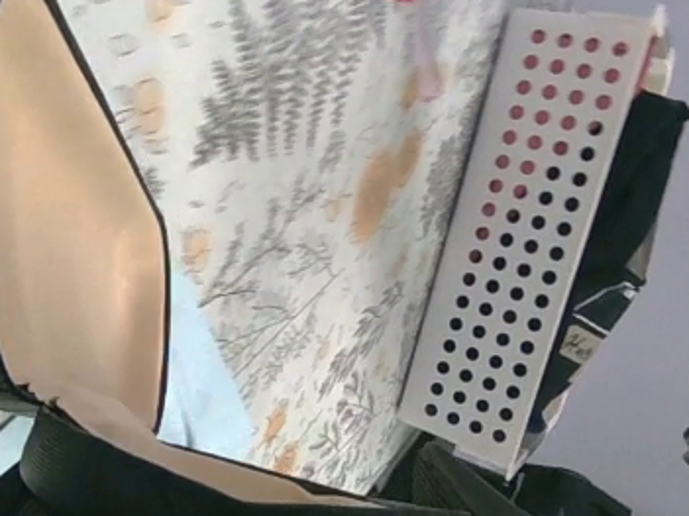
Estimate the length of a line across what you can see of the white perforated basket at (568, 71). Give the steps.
Real span ≈ 7.9 cm
Edge pixels: (457, 205), (582, 245)
Span in pixels = sqrt((582 - 457)^2 + (245 - 205)^2) = 131 px
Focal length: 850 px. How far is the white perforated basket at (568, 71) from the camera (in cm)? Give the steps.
Distance from the camera = focal length * real span / span in pixels = 850 * 7.9 / 131 = 51.3 cm
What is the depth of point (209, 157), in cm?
27.0
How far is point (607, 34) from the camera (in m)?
0.47
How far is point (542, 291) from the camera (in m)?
0.51
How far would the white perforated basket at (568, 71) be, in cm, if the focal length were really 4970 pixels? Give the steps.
Distance from the camera = focal length * real span / span in pixels = 4970 * 7.9 / 131 = 299.7 cm
